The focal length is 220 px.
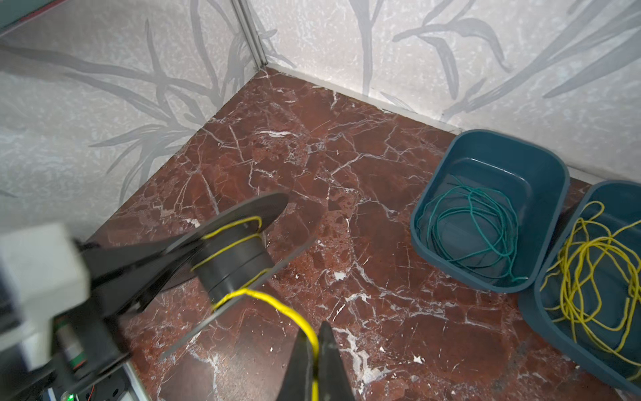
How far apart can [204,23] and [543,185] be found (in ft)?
2.681

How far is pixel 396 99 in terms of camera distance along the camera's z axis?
557 mm

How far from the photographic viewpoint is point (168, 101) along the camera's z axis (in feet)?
2.021

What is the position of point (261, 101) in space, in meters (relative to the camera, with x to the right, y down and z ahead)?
(-0.147, -0.270, 0.650)

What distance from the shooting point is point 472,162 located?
434mm

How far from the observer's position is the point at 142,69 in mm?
543

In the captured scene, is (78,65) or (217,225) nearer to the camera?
(217,225)

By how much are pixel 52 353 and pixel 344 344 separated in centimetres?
32.7

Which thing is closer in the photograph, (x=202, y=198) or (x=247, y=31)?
(x=202, y=198)

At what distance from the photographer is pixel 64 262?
9.9 cm

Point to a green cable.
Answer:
(478, 222)

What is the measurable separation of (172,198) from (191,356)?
1.095ft

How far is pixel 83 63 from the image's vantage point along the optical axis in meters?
0.464

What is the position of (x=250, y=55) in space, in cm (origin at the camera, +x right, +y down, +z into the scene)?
(-20.2, -44.8, 73.9)

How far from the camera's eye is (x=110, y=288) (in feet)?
0.507

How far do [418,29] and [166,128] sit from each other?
661 mm

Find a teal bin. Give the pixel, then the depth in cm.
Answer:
(555, 330), 26.4 cm

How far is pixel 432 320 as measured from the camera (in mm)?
346

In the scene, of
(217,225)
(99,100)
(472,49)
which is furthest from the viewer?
(99,100)
